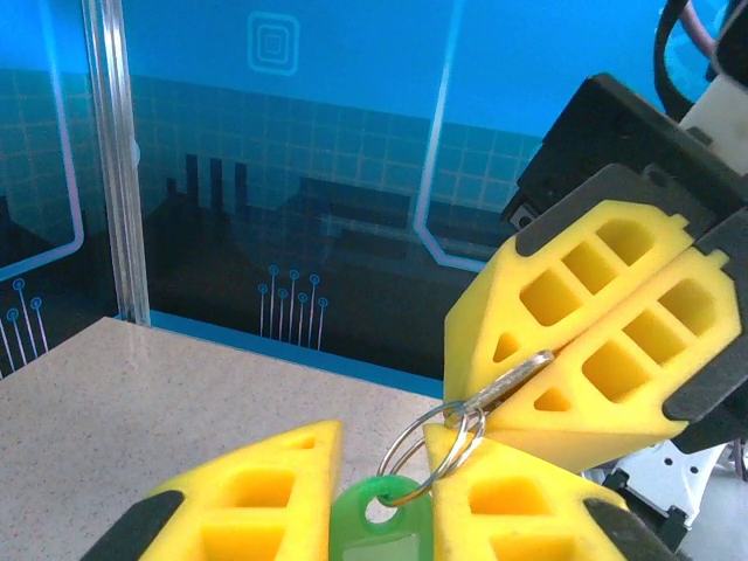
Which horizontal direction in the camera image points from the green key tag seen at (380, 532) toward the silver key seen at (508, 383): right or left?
right

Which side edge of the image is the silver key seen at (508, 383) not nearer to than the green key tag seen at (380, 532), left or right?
left

